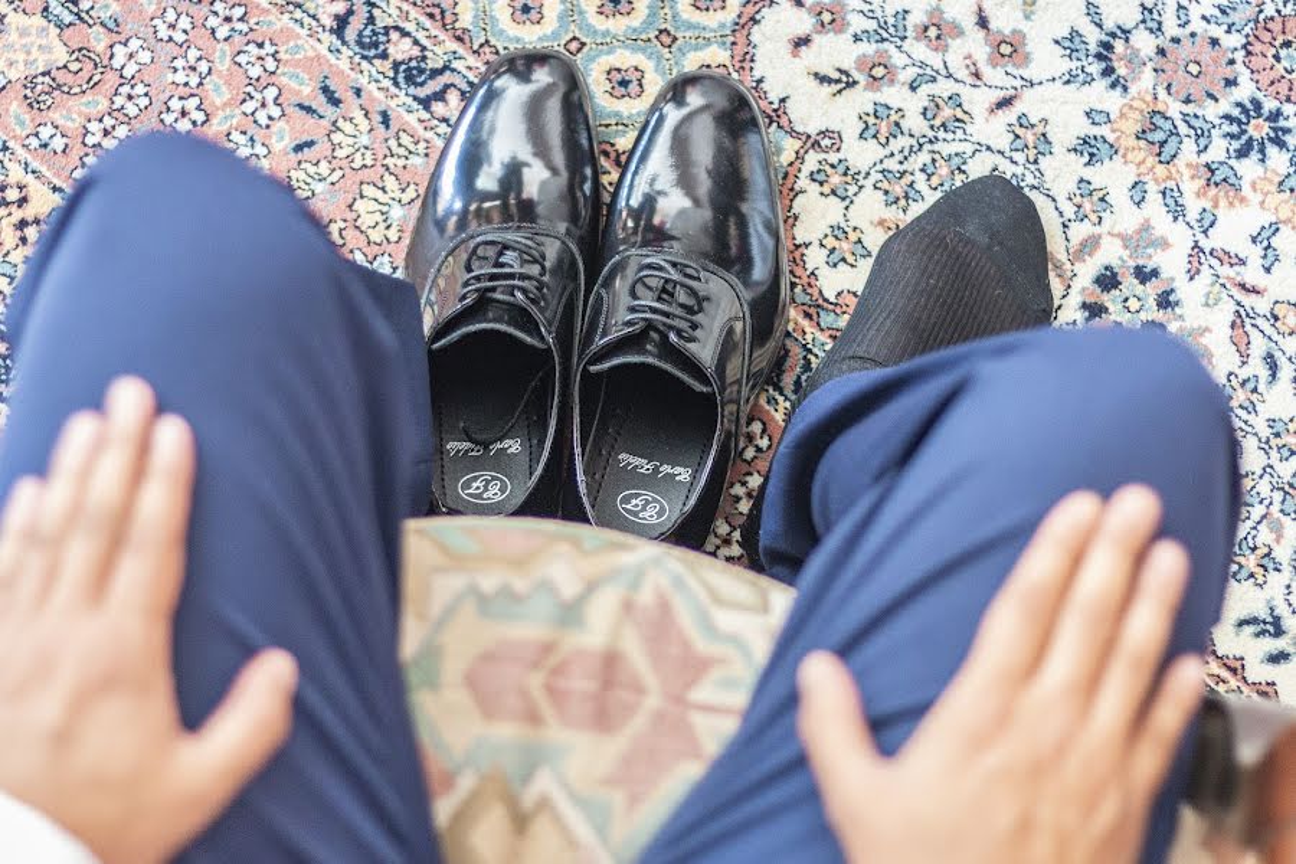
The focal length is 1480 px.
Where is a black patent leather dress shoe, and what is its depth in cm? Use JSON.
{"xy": [681, 314], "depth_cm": 87.5}
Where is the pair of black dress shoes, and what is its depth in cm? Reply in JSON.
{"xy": [596, 310], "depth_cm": 90.1}
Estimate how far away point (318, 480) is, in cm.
62.9
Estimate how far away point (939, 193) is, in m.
0.951
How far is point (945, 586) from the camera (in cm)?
61.7
